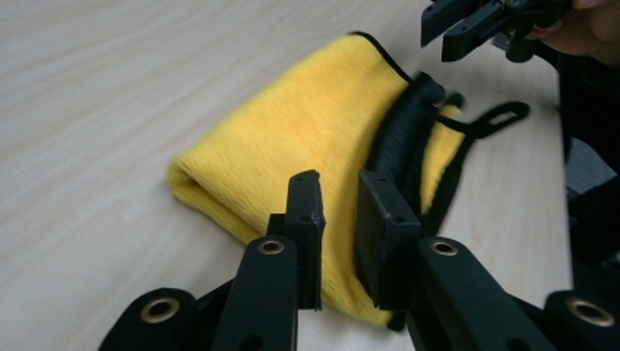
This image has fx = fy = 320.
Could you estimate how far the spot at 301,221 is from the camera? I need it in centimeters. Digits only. 7.8
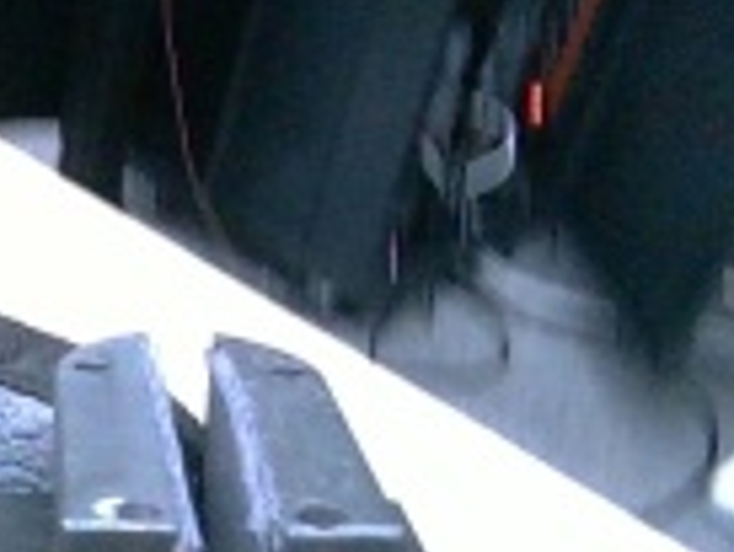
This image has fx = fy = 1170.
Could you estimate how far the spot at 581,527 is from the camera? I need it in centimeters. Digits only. 56.0
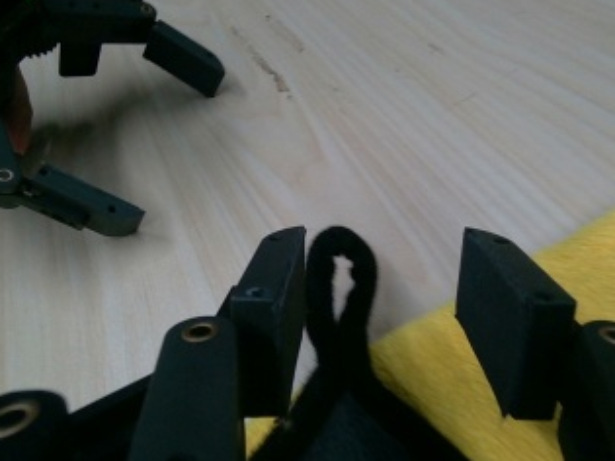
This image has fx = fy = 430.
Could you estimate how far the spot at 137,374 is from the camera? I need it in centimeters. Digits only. 15.7
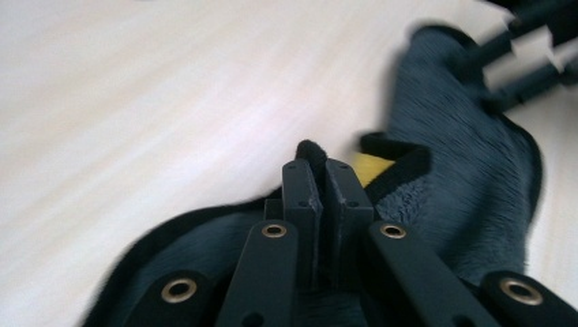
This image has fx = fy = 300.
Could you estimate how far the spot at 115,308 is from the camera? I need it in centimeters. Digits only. 11.2
